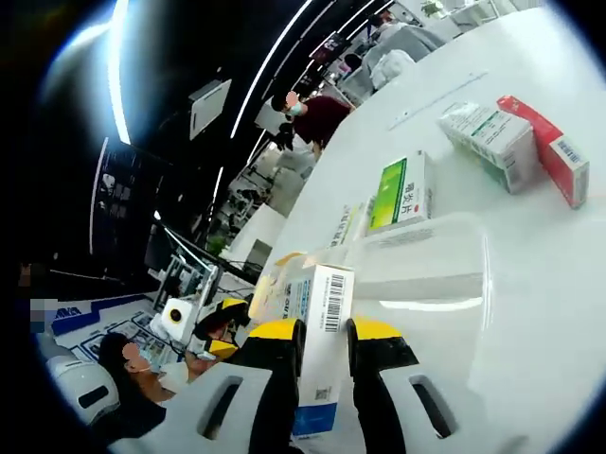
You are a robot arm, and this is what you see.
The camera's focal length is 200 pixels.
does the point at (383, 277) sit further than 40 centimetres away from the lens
No

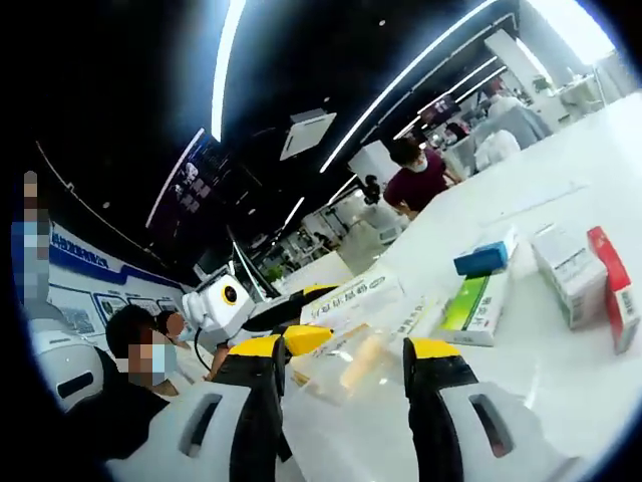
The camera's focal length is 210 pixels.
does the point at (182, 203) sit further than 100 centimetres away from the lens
No

